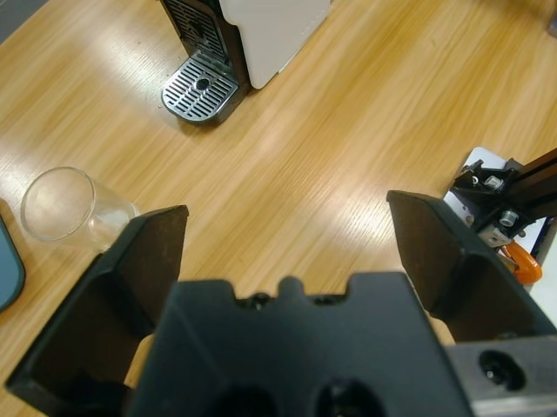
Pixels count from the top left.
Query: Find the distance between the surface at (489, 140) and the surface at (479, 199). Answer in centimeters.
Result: 10.2
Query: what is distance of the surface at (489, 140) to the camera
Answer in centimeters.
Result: 32.8
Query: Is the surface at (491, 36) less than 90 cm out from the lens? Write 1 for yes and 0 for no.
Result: 1
